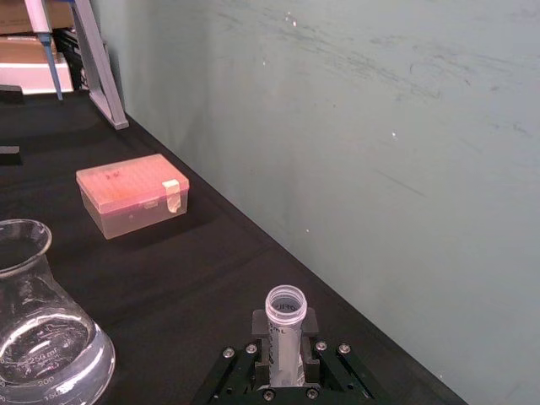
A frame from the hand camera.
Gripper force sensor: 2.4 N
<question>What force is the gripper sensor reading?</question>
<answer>The gripper force sensor is reading 2.4 N.</answer>
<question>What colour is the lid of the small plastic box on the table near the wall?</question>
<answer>Pinkish red</answer>
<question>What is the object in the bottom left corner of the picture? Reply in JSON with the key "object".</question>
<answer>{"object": "glass flask"}</answer>
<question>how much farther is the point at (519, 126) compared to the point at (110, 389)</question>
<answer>The point at (519, 126) sits 232 mm further back.</answer>
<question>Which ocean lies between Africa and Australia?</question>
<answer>The Indian Ocean lies between Africa and Australia.</answer>
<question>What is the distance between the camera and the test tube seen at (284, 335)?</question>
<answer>Roughly 144 mm.</answer>
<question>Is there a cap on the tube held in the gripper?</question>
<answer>No, the tube in the gripper is open at the top.</answer>
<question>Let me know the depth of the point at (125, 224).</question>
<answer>Looks like 410 mm.</answer>
